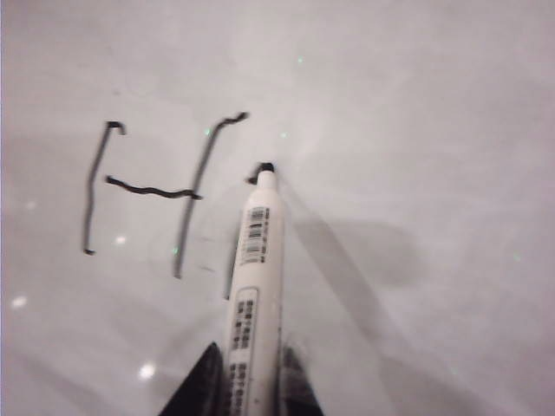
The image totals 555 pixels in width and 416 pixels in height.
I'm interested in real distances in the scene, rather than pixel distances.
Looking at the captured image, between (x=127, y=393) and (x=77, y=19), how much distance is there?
20.6 centimetres

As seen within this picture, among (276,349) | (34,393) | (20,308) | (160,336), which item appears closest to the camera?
(276,349)

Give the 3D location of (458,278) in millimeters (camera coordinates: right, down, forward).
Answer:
(68, 28, 152)

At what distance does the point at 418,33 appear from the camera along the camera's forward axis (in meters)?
0.13

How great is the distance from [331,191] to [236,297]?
0.216 ft

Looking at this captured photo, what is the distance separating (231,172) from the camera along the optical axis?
0.554ft

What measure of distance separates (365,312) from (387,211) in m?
0.05

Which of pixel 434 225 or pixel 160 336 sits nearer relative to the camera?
pixel 434 225

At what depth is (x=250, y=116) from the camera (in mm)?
158

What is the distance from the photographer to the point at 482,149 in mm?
135

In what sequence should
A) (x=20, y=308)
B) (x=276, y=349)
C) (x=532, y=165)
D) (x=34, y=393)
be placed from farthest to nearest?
1. (x=34, y=393)
2. (x=20, y=308)
3. (x=532, y=165)
4. (x=276, y=349)

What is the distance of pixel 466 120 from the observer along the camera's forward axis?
0.13m

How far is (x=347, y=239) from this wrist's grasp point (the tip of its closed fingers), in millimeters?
79

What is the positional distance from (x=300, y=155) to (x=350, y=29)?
0.05m

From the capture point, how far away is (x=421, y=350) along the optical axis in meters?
0.17

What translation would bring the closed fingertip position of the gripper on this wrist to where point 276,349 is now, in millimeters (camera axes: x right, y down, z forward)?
(7, -2, 2)

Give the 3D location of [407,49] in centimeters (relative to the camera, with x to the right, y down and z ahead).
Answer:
(4.2, -5.3, 13.3)

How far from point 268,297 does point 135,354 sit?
15.4cm

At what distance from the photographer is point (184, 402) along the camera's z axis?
7.8 cm

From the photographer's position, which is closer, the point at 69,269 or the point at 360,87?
the point at 360,87

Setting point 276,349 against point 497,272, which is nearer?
point 276,349

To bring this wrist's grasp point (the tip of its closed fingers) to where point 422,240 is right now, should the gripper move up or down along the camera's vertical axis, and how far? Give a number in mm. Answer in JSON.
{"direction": "up", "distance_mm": 24}

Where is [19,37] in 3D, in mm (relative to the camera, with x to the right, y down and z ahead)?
(-121, -78, 181)

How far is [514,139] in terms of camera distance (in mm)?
131

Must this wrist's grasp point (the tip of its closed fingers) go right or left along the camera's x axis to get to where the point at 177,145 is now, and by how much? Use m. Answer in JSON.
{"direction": "left", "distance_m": 0.037}

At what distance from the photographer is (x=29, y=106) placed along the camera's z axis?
192mm

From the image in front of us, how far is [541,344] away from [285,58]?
14.5 cm
